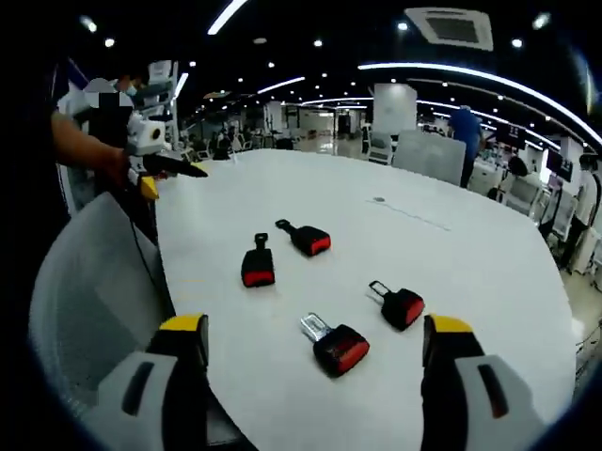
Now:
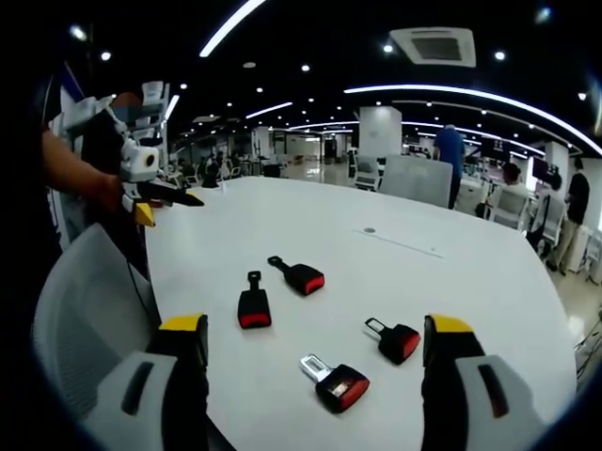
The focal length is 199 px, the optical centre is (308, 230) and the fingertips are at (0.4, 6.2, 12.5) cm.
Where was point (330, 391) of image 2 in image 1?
[328, 352]
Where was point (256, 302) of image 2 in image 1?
[261, 260]
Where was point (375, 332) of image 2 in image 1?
[379, 295]
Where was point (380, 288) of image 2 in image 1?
[386, 254]
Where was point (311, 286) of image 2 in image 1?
[317, 247]
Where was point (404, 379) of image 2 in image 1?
[406, 346]
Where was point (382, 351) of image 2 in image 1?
[384, 316]
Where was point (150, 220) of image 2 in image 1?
[155, 193]
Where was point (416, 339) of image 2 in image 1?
[420, 305]
